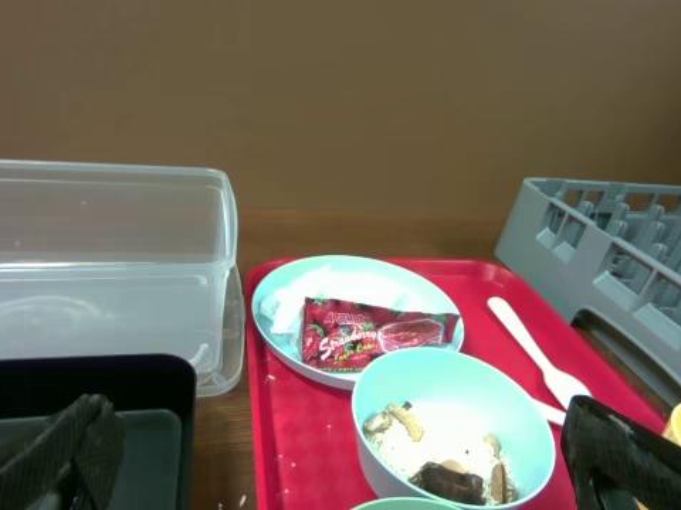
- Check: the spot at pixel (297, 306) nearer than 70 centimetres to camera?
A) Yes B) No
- A
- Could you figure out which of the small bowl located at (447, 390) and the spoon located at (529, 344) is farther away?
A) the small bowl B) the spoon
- B
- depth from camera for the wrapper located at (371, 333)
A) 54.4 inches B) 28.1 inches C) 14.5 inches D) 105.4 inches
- C
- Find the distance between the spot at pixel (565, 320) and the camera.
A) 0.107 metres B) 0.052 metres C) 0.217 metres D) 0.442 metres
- D
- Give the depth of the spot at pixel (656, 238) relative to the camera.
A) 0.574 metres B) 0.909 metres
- A
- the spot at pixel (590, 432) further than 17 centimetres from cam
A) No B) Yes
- A
